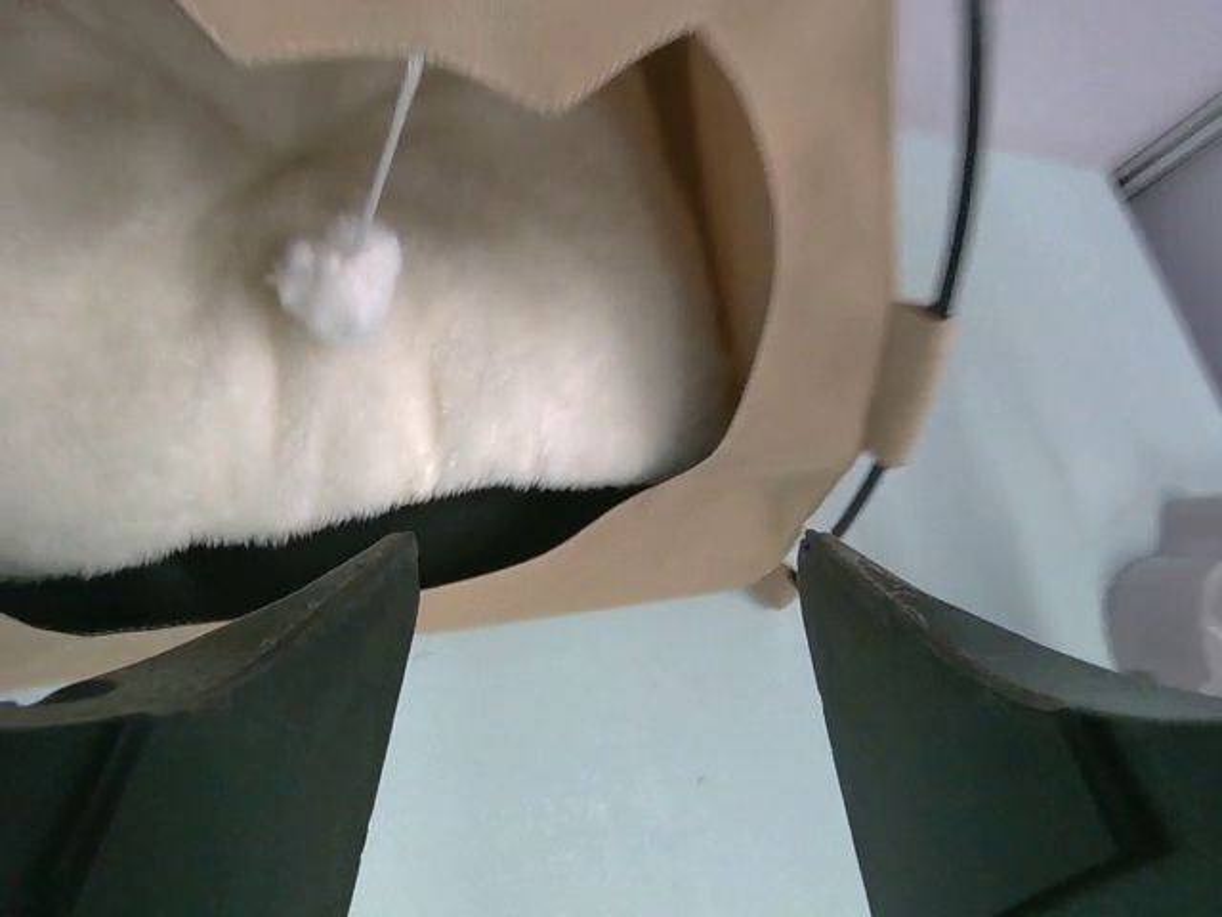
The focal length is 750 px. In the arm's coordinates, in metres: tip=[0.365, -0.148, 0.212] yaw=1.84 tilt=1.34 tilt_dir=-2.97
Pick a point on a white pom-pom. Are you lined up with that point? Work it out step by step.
White pom-pom: pixel (338, 277)
Spot straight below the gripper: (442, 694)
Error right in the image ≈ -0.063 m
Error up in the image ≈ 0.105 m
Image right, in the arm's axes = (cos(yaw), sin(yaw)) = (cos(1.84), sin(1.84)) = (-0.266, 0.964)
Image up, in the arm's axes = (-sin(yaw), cos(yaw)) = (-0.964, -0.266)
Move = error right × image right + error up × image up = -0.063 × (-0.266, 0.964) + 0.105 × (-0.964, -0.266) = (-0.084, -0.089) m
Target = tip + move = (0.365, -0.148) + (-0.084, -0.089) = (0.281, -0.237) m
Length of the move = √((-0.084)² + (-0.089)²) = 0.122 m
Lined up (within 0.02 m)? 0.122 ≥ 0.02, so no
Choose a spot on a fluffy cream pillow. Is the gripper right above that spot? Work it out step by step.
Fluffy cream pillow: pixel (535, 384)
Spot straight below the gripper: (442, 694)
Error right in the image ≈ 0.010 m
Error up in the image ≈ 0.102 m
Image right, in the arm's axes = (cos(yaw), sin(yaw)) = (cos(1.84), sin(1.84)) = (-0.266, 0.964)
Image up, in the arm's axes = (-sin(yaw), cos(yaw)) = (-0.964, -0.266)
Move = error right × image right + error up × image up = 0.010 × (-0.266, 0.964) + 0.102 × (-0.964, -0.266) = (-0.101, -0.017) m
Target = tip + move = (0.365, -0.148) + (-0.101, -0.017) = (0.264, -0.165) m
Length of the move = √((-0.101)² + (-0.017)²) = 0.102 m
Lined up (within 0.02 m)? 0.102 ≥ 0.02, so no
